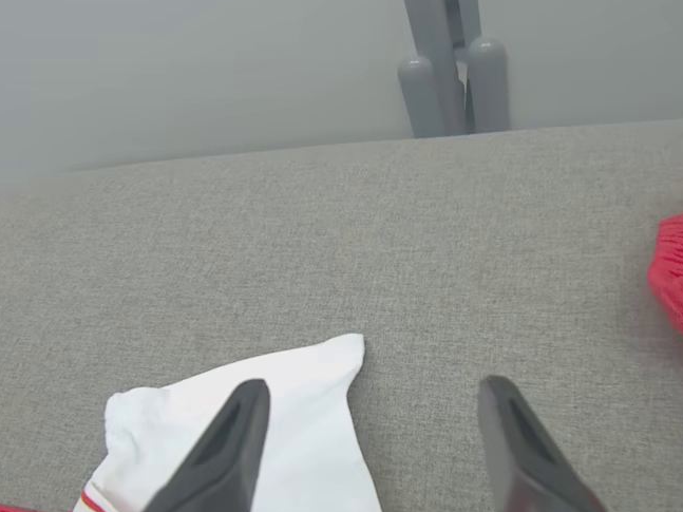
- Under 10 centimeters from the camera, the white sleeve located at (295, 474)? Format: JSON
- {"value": false}
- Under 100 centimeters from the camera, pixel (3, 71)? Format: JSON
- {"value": true}
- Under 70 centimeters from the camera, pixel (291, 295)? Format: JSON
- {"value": true}
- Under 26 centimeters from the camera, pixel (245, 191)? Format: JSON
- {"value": false}
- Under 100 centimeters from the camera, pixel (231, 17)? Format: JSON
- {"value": true}
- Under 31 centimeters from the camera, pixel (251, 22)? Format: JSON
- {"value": false}
